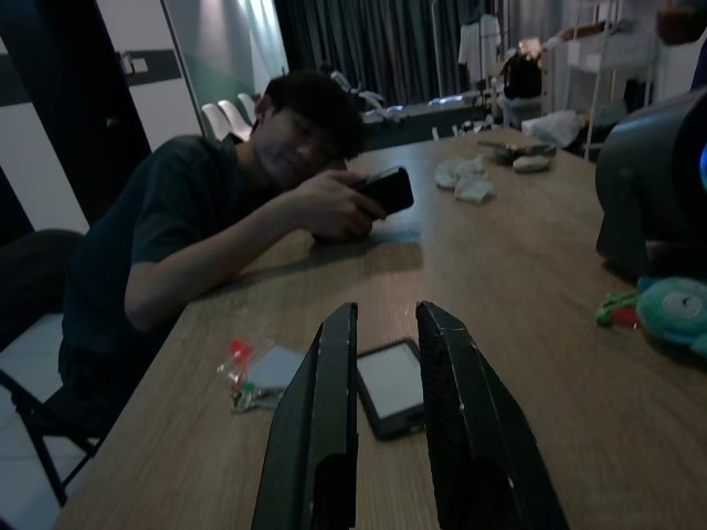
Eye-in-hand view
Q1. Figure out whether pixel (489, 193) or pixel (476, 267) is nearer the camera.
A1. Pixel (476, 267) is nearer the lens.

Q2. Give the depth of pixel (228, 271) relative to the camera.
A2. That's 61.4cm.

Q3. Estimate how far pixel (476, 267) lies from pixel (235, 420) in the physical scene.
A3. It comes to 32.5cm.

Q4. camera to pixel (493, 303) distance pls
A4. Estimated at 47.2cm.

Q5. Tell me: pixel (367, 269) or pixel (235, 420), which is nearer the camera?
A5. pixel (235, 420)

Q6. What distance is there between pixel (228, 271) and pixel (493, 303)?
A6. Around 35.2cm.

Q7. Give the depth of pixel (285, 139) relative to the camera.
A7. About 81.0cm.

